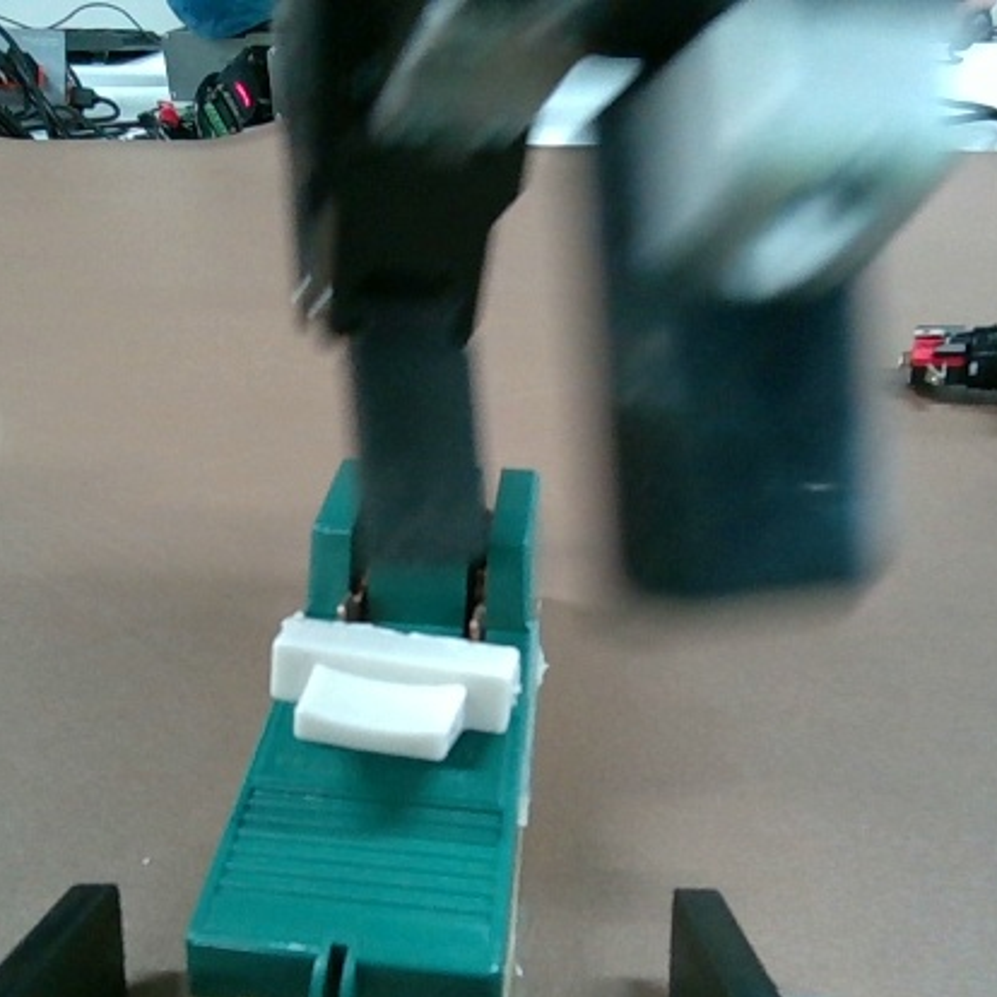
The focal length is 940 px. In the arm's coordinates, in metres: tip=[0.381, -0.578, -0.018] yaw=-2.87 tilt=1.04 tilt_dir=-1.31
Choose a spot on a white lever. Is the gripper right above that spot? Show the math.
White lever: at (388, 689)
Going straight down, the gripper lands at: (396, 941)
Gap right in the picture ≈ -0.001 m
Gap up in the picture ≈ 0.017 m
Picture right, in the arm's axes = (cos(yaw), sin(yaw)) = (cos(-2.87), sin(-2.87)) = (-0.963, -0.268)
Picture up, in the arm's axes = (-sin(yaw), cos(yaw)) = (0.268, -0.963)
Move = gap right · picture right + gap up · picture up = -0.001 · (-0.963, -0.268) + 0.017 · (0.268, -0.963) = (0.006, -0.016) m
New position = tip + move = (0.381, -0.578) + (0.006, -0.016) = (0.387, -0.594) m
Distance to move = √(0.006² + (-0.016)²) = 0.017 m
Lined up (within 0.02 m)? 0.017 < 0.02, so yes
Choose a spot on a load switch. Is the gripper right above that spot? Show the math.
Load switch: at (374, 868)
Going straight down, the gripper lands at: (396, 941)
Gap right in the picture ≈ -0.001 m
Gap up in the picture ≈ -0.012 m, after correcting for the viewing angle (in raw pixels, the point is above the landing spot)
Picture right, in the arm's axes = (cos(yaw), sin(yaw)) = (cos(-2.87), sin(-2.87)) = (-0.963, -0.268)
Picture up, in the arm's axes = (-sin(yaw), cos(yaw)) = (0.268, -0.963)
Move = gap right · picture right + gap up · picture up = -0.001 · (-0.963, -0.268) + (-0.012) · (0.268, -0.963) = (-0.002, 0.012) m
New position = tip + move = (0.381, -0.578) + (-0.002, 0.012) = (0.379, -0.566) m
Distance to move = √((-0.002)² + 0.012²) = 0.012 m
Lined up (within 0.02 m)? 0.012 < 0.02, so yes
